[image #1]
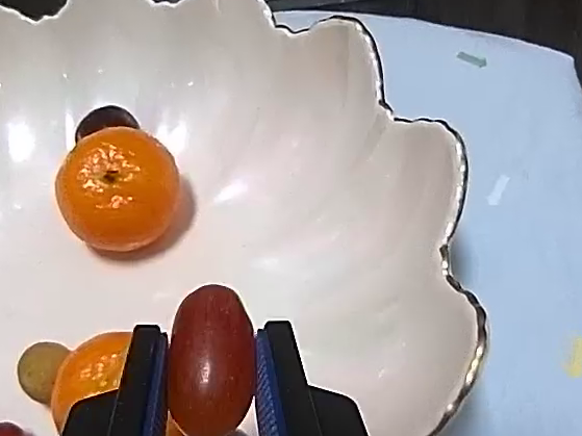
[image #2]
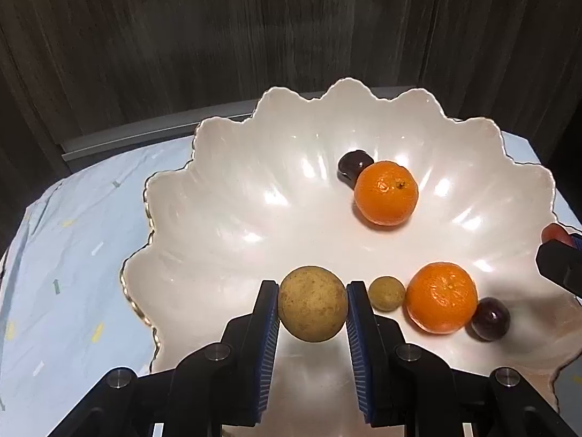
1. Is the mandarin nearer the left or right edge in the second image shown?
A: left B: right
B
